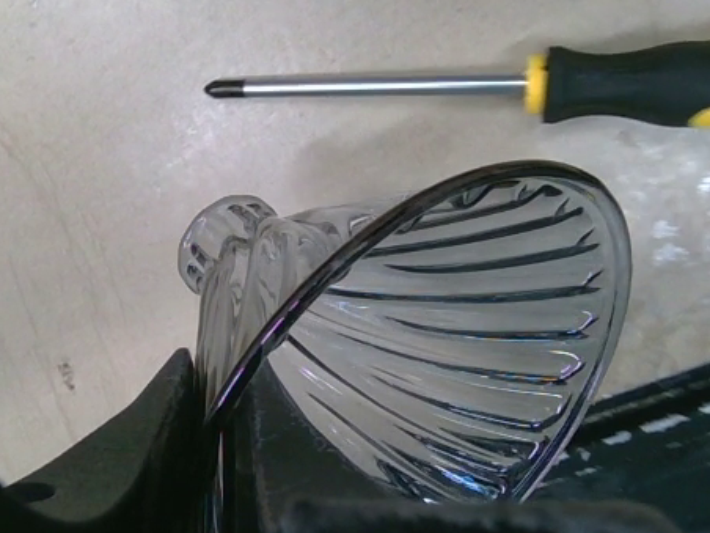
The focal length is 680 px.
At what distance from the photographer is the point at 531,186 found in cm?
17.1

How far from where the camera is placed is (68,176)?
24.0 centimetres

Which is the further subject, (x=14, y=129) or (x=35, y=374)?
(x=35, y=374)

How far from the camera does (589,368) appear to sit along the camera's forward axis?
194 mm

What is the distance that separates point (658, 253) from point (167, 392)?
16.9 centimetres

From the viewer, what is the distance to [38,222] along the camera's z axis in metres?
0.249

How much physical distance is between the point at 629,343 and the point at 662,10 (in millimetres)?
102

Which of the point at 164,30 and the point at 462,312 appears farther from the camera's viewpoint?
the point at 164,30

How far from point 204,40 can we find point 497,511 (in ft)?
0.680

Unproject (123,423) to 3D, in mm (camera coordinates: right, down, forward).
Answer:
(-33, 23, 94)

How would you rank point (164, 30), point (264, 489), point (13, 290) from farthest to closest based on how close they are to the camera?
1. point (13, 290)
2. point (164, 30)
3. point (264, 489)

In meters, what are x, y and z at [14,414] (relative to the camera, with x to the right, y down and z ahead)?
(-0.152, 0.067, 0.286)

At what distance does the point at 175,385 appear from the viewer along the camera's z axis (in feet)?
0.364

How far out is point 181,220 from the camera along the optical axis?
241 mm

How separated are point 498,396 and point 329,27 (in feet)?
0.393

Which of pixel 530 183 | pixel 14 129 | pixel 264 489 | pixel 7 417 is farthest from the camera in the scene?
pixel 7 417

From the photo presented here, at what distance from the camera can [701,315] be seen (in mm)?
226

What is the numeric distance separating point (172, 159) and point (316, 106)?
5.6 cm

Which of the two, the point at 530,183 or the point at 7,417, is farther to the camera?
the point at 7,417

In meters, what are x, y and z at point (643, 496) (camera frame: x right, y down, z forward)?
(0.097, 0.079, 0.249)

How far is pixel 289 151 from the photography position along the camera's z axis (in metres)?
0.225

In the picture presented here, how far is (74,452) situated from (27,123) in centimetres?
18.9

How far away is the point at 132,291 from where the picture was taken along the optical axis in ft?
0.833
